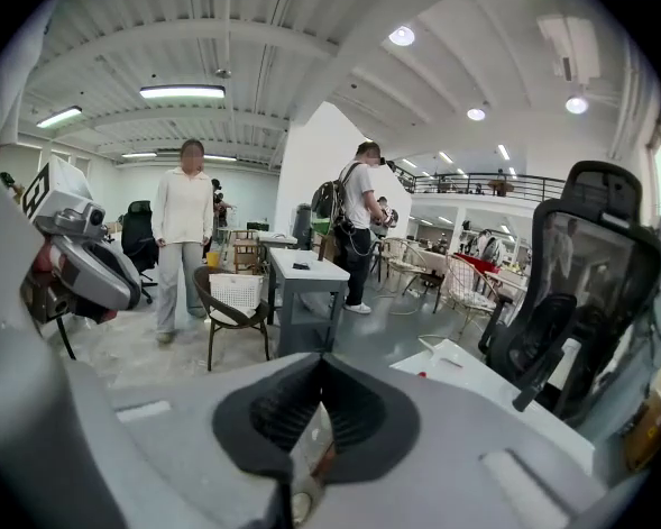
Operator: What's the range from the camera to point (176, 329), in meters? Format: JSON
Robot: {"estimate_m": 1.14}
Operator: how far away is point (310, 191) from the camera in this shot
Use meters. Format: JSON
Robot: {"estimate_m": 3.05}
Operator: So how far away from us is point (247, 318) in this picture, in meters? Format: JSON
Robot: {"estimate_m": 0.90}
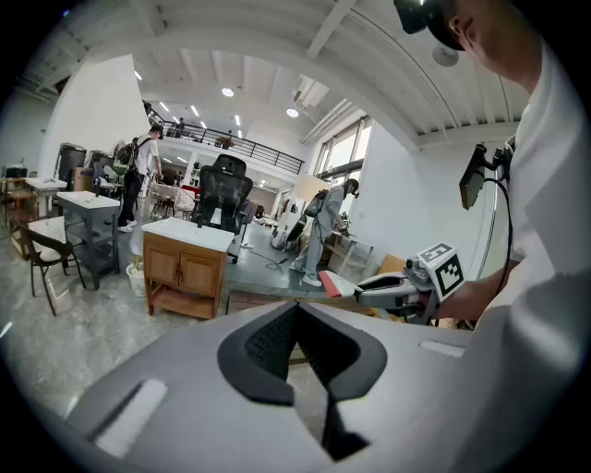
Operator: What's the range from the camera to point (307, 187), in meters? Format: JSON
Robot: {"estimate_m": 3.38}
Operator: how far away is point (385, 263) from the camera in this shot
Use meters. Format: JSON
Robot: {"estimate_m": 1.87}
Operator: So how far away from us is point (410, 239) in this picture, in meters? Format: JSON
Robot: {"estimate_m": 1.61}
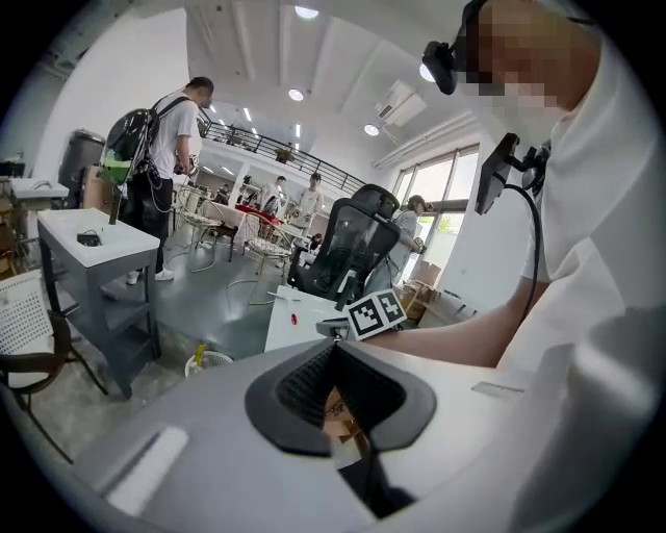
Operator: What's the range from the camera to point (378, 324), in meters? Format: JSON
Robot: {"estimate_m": 0.25}
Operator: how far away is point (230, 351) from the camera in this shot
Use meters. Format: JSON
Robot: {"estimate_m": 0.76}
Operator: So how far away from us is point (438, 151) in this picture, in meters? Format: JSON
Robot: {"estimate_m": 3.43}
